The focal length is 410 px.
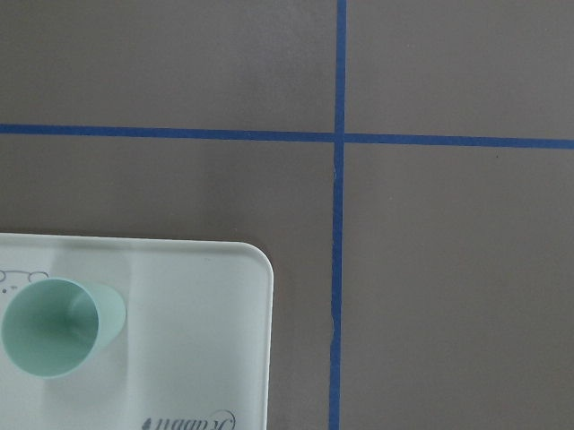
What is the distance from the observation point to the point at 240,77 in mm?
432

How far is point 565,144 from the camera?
0.428 m

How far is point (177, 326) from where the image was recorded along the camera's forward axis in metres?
0.398

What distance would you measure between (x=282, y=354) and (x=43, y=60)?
0.389 metres

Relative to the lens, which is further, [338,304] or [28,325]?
[338,304]

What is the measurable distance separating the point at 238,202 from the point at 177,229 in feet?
0.218

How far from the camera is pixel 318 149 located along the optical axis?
424mm

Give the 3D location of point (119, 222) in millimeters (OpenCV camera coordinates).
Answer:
(-167, 9, 412)

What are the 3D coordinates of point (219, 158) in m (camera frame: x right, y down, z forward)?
(-0.069, -0.057, 0.421)

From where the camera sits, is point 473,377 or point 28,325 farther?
point 473,377

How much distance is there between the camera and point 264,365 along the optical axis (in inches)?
15.51

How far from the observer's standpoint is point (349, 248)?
412 millimetres

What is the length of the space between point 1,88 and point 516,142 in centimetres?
53.6

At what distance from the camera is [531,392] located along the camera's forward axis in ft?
1.305

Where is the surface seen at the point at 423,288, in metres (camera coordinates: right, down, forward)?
(0.135, 0.075, 0.408)

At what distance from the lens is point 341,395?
0.395 meters

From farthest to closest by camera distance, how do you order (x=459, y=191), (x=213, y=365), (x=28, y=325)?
(x=459, y=191) > (x=213, y=365) > (x=28, y=325)

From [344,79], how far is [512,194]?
0.209 meters

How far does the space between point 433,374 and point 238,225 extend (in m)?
0.239

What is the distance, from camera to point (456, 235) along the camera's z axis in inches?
16.34

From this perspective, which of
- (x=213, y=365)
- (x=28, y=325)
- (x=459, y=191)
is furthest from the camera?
(x=459, y=191)

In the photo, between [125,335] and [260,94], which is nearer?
[125,335]

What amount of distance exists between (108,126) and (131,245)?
0.126 metres
